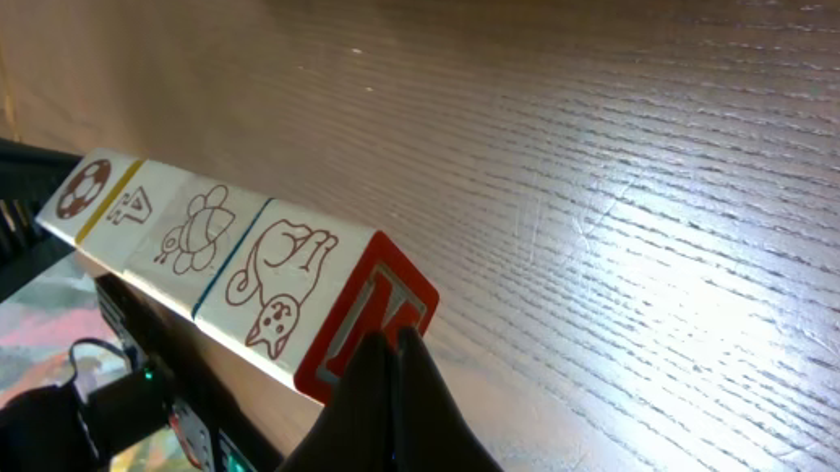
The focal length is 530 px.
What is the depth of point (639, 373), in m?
0.173
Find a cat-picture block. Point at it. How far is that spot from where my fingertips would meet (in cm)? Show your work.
Where the fingertips would meet: pixel (376, 371), depth ≈ 9.5 cm
Cat-picture block: pixel (291, 279), depth ≈ 9.7 cm
Forward = object depth - fingertip depth = 9.7 - 9.5 = 0.2 cm
Right of the fingertips ≈ -1.6 cm
Down from the fingertips ≈ -1.6 cm
Total distance = √(forward² + right² + down²) = √(0.2² + (-1.6)² + (-1.6)²) = 2.3 cm
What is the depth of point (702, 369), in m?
0.157
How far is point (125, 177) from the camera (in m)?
0.142
